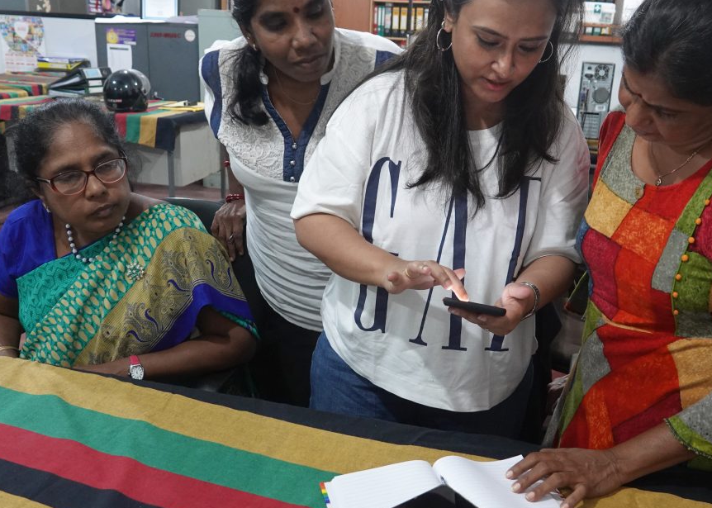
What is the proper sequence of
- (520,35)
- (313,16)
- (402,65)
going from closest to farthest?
(520,35), (402,65), (313,16)

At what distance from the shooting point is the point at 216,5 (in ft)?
28.0

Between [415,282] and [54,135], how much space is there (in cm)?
86

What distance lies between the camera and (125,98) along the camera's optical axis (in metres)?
3.89

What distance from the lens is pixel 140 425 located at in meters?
1.09

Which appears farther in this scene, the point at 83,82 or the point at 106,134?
the point at 83,82

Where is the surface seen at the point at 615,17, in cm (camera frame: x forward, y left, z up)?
(682, -270, 245)

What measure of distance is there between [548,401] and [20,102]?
394cm

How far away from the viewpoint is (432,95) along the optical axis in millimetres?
1071

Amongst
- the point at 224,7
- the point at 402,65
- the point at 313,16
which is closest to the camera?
the point at 402,65

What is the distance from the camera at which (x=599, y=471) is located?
949mm

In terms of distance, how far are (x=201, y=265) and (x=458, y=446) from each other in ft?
2.27

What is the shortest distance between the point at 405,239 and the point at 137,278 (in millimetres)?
649

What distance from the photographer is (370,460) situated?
1.01 m

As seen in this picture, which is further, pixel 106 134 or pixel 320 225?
pixel 106 134

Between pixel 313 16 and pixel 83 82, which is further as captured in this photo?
pixel 83 82

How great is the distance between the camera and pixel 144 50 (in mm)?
4932

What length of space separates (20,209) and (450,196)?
3.22 feet

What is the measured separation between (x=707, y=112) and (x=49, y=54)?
555 centimetres

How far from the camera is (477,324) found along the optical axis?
1.02 meters

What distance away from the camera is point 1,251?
1463mm

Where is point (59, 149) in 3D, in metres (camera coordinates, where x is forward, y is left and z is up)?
(1.38, 0.60, 0.21)

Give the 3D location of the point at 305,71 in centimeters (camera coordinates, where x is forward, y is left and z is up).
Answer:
(140, 11, 38)
